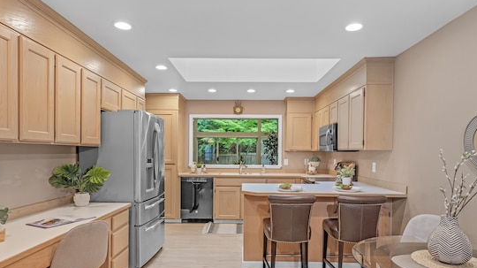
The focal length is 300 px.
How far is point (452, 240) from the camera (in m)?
1.541
